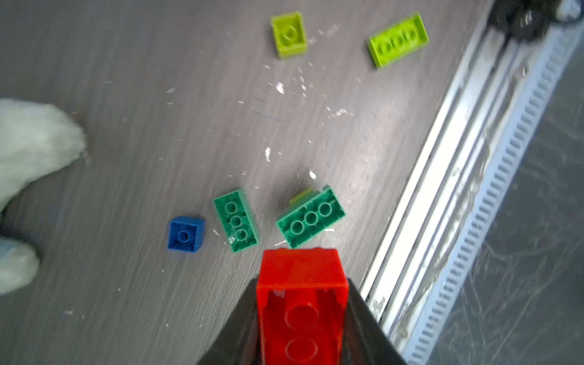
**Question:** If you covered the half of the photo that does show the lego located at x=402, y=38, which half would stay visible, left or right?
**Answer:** left

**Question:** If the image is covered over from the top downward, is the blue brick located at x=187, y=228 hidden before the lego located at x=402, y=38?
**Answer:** no

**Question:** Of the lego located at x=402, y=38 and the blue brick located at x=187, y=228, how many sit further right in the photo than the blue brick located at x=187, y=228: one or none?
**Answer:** one

